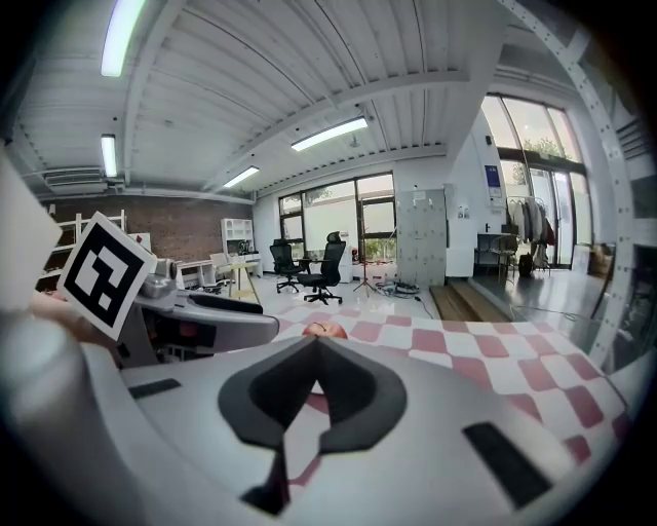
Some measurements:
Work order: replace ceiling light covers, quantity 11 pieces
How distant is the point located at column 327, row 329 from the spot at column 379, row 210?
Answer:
12.8 ft
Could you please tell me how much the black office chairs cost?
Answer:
Sorry, the photo can't tell me that.
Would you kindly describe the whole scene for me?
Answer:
The gripper is in the foreground above a red and white checkered surface, with a black and white square marker on the left. Behind it is a bright room with black office chairs, tall windows and clothes hanging on the right. Long lights are fixed to the pale ceiling, and there is a brick wall on the left.
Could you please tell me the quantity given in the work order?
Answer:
11 pieces.
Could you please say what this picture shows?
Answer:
It shows a wide-angle view from a gripper over a checkered surface, looking across a bright room with office chairs and large windows.
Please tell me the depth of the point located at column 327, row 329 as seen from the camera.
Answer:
0.8 ft
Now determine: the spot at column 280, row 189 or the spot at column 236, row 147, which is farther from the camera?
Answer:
The spot at column 280, row 189
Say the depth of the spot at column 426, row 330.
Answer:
1.1 ft
